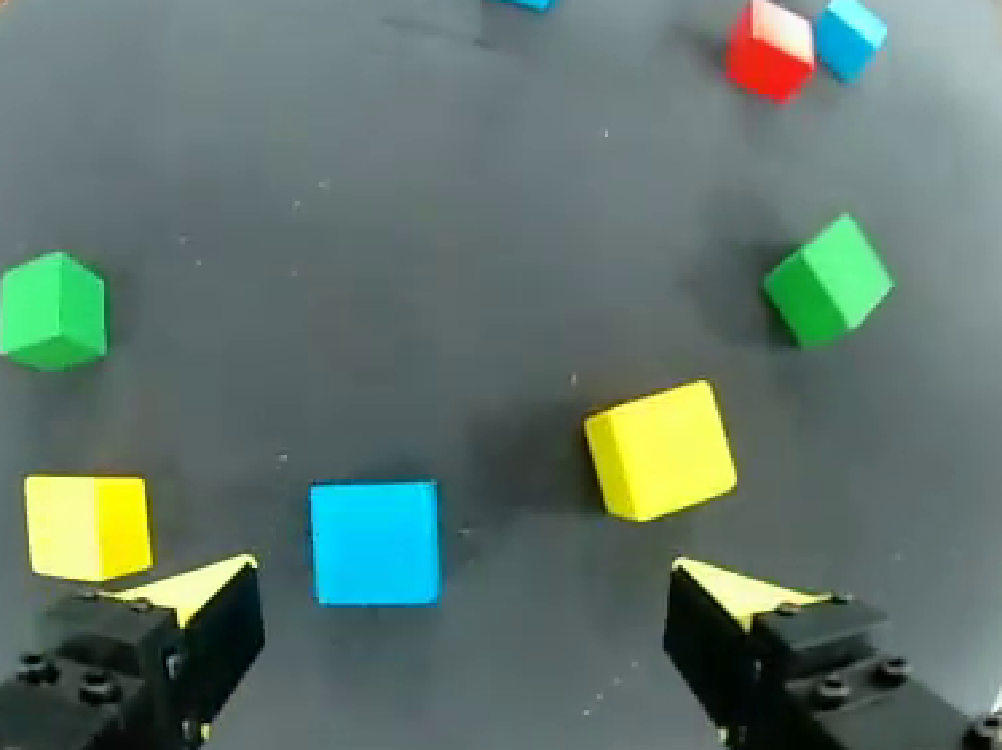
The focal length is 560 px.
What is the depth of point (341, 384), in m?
0.17
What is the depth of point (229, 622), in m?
0.09
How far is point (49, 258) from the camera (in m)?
0.15
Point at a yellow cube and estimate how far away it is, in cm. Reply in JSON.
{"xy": [660, 445], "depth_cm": 13.8}
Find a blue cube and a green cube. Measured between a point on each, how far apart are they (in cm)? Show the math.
Blue cube: pixel (373, 531), depth ≈ 13.4 cm
Green cube: pixel (52, 325), depth ≈ 14.4 cm
Gap in the image plane ≈ 12.0 cm
Depth gap = 14.4 − 13.4 = 1.0 cm
Total distance = √(gap in the image plane² + depth gap²) = √(12.0² + 1.0²) = 12.0 cm
